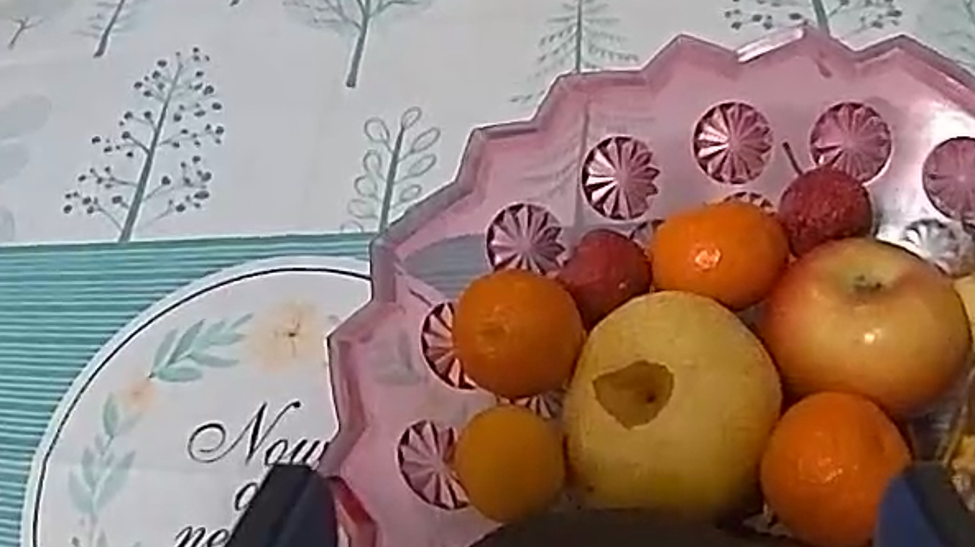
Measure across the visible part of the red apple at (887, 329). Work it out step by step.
Actual span ≈ 6.6 cm
Opposite edges: (764, 303), (972, 347)
Span in the image = √((972 − 764)² + (347 − 303)²) = 213 px
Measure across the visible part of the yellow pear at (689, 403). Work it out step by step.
Actual span ≈ 6.3 cm
Opposite edges: (566, 391), (778, 413)
Span in the image = √((778 − 566)² + (413 − 391)²) = 213 px
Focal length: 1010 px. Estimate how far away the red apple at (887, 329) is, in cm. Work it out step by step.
Depth = focal length × actual span / span in the image = 1010 × 6.6 / 213 = 31.3 cm
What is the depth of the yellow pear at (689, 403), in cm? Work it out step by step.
Depth = focal length × actual span / span in the image = 1010 × 6.3 / 213 = 29.9 cm
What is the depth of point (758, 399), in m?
0.280
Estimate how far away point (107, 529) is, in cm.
33.4
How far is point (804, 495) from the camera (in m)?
0.262
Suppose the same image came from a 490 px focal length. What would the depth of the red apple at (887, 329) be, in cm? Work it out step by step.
Depth = focal length × actual span / span in the image = 490 × 6.6 / 213 = 15.2 cm
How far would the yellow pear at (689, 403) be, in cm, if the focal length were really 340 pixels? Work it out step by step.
Depth = focal length × actual span / span in the image = 340 × 6.3 / 213 = 10.1 cm
